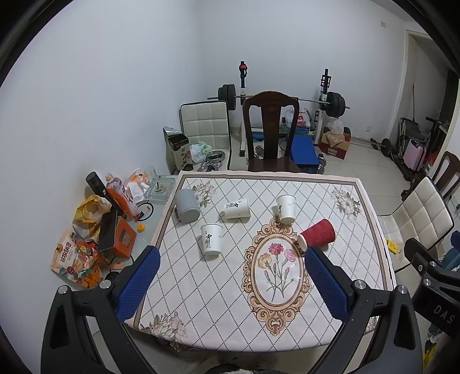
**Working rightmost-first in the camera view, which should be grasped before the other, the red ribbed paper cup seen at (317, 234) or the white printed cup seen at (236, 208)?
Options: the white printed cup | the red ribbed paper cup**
the red ribbed paper cup

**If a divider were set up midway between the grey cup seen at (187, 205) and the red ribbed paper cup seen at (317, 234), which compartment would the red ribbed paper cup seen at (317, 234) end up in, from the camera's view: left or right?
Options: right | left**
right

